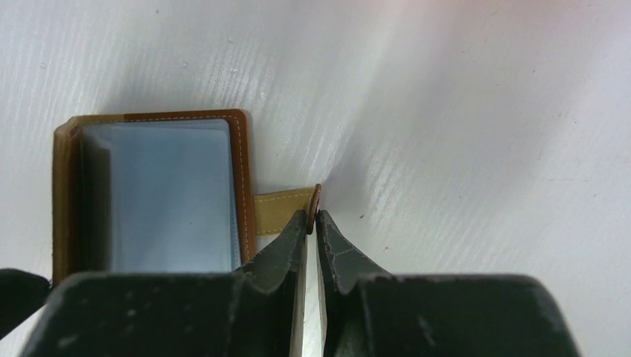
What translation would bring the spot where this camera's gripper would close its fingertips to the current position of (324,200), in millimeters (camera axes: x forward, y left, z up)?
(5, -7, 7)

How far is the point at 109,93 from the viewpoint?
0.486 ft

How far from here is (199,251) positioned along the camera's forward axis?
0.158 m

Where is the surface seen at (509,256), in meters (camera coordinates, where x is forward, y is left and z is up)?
(0.157, -0.096, -0.038)

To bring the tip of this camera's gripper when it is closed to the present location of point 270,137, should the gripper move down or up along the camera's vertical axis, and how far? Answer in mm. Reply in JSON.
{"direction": "up", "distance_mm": 36}

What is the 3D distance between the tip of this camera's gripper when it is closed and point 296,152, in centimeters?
3.0

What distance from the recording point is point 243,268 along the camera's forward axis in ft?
0.269

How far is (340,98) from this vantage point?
145 millimetres

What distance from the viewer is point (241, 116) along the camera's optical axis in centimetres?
14.8

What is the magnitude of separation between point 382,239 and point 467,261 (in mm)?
44

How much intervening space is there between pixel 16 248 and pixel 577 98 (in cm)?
28.1

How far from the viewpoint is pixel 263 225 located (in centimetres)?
15.8

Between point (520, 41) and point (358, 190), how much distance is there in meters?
0.095

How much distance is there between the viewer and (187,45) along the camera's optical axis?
142 mm

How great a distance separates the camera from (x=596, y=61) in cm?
13.7

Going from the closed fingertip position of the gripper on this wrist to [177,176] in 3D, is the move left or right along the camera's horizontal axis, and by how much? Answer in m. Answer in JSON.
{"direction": "left", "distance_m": 0.063}

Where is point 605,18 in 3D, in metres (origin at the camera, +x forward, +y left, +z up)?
(0.134, -0.122, 0.067)

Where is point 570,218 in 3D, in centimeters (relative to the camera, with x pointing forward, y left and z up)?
(15.2, -12.2, -1.8)

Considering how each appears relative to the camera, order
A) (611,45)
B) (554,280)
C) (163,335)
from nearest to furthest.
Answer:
(163,335) → (611,45) → (554,280)

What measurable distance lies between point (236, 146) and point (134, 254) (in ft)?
0.244

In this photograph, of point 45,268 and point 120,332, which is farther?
point 45,268

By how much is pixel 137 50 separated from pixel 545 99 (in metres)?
0.183

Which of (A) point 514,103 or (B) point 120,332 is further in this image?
(A) point 514,103

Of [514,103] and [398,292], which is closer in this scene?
[398,292]

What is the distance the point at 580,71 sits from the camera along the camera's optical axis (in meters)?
0.139

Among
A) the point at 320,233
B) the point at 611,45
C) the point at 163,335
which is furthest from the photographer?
the point at 611,45

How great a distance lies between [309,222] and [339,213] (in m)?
0.035
